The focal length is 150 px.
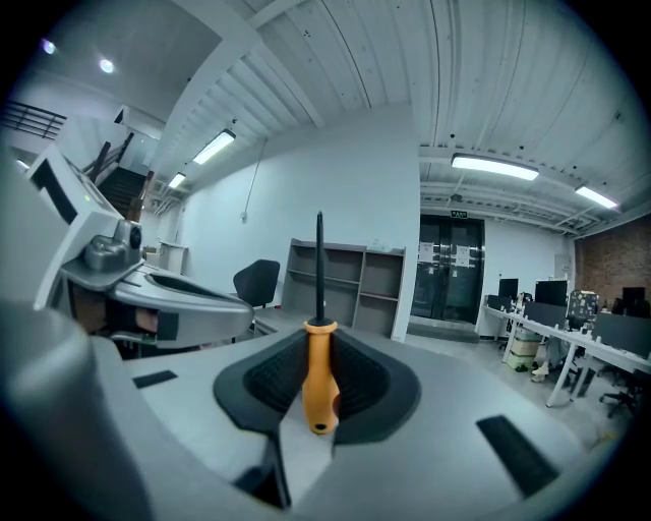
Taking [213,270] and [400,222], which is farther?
[213,270]

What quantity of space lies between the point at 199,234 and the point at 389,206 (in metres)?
3.396

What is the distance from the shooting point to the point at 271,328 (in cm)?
86.4

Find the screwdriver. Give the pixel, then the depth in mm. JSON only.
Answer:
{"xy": [319, 380], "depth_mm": 98}

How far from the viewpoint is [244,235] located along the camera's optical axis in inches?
71.96

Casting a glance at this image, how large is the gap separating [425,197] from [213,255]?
14.013 feet

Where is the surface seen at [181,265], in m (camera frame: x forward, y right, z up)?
(2.955, -3.488, -0.168)

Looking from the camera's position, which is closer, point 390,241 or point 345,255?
point 390,241

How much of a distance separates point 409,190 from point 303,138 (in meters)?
1.414

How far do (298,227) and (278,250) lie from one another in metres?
0.322

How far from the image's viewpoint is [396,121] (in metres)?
1.086

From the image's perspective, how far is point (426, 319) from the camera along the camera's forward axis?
113.76 inches

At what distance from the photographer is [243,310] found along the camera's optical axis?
0.380ft

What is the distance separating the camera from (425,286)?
307.0 cm

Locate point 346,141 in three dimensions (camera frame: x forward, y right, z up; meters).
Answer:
(1.296, 0.218, 1.148)

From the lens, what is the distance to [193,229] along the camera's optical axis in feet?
9.416

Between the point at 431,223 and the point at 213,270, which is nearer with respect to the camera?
the point at 213,270

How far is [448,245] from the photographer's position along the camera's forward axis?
114.80 inches
